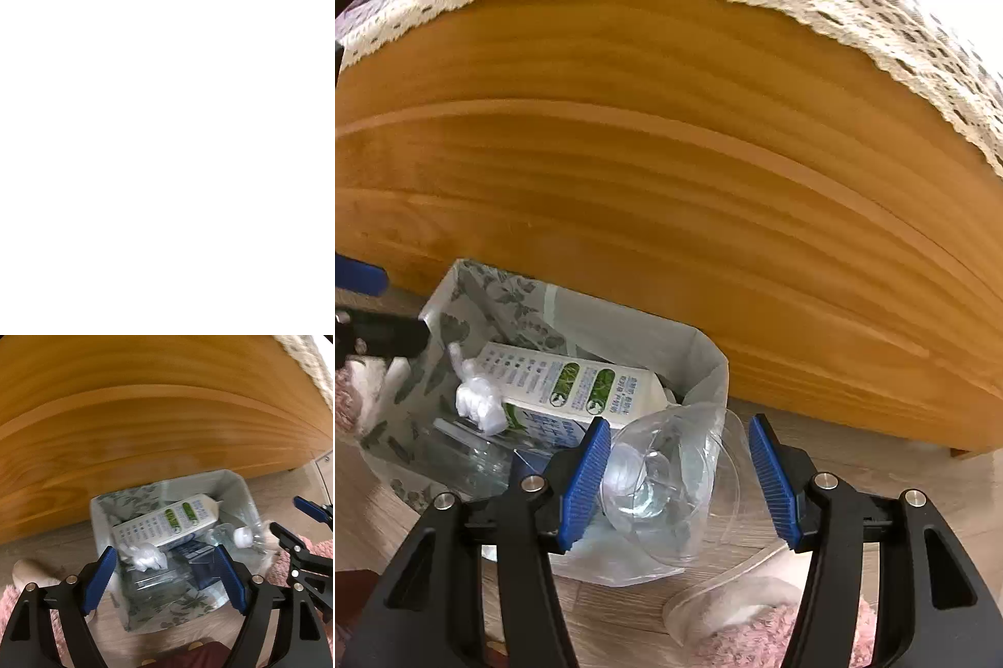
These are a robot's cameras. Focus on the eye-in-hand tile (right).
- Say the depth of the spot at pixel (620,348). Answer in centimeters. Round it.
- Roughly 28 centimeters.
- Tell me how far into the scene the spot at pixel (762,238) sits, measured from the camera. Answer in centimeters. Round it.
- Roughly 16 centimeters.
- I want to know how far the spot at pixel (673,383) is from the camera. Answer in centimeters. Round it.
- Roughly 29 centimeters.
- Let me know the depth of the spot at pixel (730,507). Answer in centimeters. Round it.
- Roughly 35 centimeters.
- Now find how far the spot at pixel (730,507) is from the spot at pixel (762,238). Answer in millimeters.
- Roughly 330 millimeters.
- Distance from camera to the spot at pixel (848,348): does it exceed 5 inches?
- Yes.
